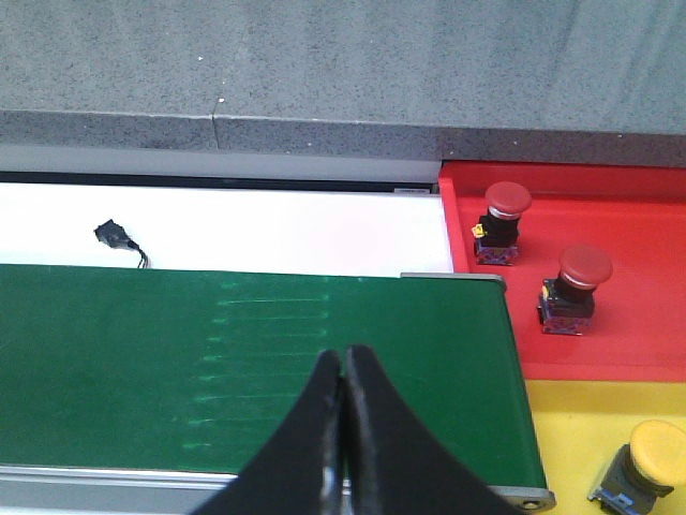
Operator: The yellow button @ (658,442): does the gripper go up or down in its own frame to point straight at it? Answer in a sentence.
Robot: You'd move down.
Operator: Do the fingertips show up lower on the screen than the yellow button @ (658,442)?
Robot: No.
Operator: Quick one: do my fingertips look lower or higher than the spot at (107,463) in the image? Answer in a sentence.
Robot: In the image, the fingertips appear higher than the spot at (107,463).
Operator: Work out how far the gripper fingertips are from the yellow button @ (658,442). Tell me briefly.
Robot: About 266 mm.
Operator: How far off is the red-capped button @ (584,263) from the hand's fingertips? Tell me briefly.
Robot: About 330 mm straight-line.
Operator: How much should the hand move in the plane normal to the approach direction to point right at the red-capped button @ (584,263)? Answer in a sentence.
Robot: You'd move 181 mm right and 80 mm down.
